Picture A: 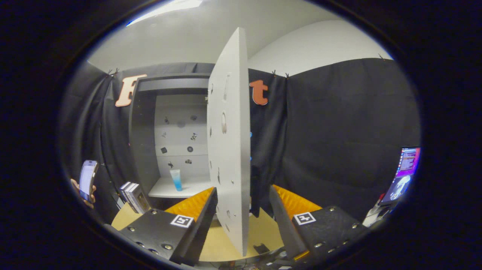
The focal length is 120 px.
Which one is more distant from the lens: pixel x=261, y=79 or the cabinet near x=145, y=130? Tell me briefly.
Probably pixel x=261, y=79.
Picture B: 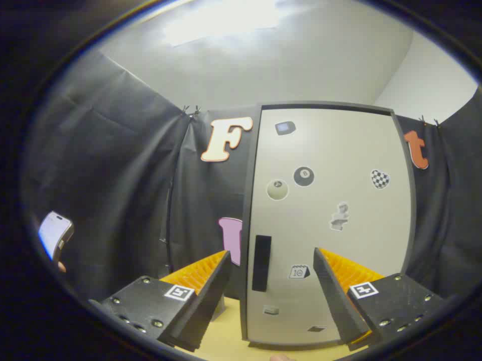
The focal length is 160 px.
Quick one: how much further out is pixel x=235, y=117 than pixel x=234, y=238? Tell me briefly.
By about 20.1 cm.
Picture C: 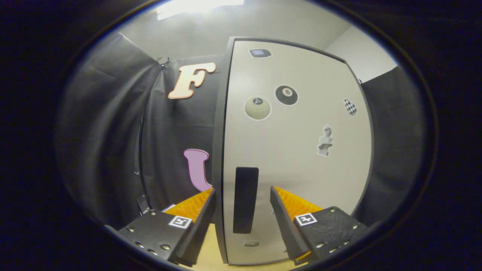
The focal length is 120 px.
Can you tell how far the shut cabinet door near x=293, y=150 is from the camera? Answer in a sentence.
That's 16.5 cm.
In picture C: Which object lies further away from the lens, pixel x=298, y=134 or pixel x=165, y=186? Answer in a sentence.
I think pixel x=165, y=186.
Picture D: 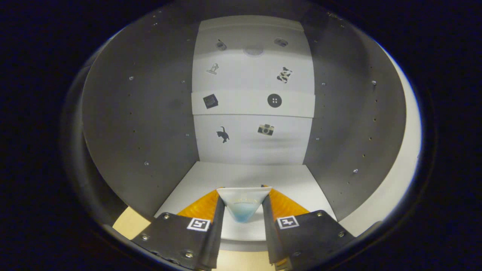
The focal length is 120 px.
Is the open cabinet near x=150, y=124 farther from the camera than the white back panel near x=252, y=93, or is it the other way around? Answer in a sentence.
The more distant is the white back panel.
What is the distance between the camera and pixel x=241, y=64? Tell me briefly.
Estimated at 26.9 cm.
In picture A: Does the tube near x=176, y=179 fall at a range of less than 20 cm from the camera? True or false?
false
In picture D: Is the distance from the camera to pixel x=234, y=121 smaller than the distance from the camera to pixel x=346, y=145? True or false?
false
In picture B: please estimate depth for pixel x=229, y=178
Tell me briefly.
Around 84.0 cm.
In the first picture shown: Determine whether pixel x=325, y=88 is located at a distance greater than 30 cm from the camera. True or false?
true
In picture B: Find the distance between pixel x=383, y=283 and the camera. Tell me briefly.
Estimated at 4.5 cm.
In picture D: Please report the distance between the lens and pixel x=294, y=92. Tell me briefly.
Maybe 28.5 cm.
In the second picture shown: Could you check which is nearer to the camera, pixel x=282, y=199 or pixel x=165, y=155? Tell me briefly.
Going with pixel x=282, y=199.
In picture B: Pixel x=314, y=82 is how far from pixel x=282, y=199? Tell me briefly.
~197.5 cm
